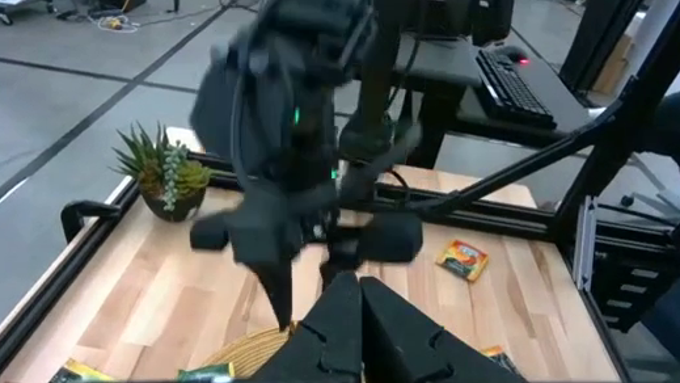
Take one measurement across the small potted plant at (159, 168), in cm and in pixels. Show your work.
Actual span ≈ 14.8 cm
Endpoints: (125, 134), (197, 206)
Apparent span = sqrt((197 - 125)^2 + (206 - 134)^2) = 102 px
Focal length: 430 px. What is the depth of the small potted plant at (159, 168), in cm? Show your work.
Distance from the camera = focal length * actual span / apparent span = 430 * 14.8 / 102 = 62.4 cm
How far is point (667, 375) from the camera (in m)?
1.463
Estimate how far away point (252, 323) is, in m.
0.538
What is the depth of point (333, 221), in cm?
33.9
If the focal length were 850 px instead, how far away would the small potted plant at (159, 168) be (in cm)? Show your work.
Distance from the camera = focal length * actual span / apparent span = 850 * 14.8 / 102 = 123.3 cm
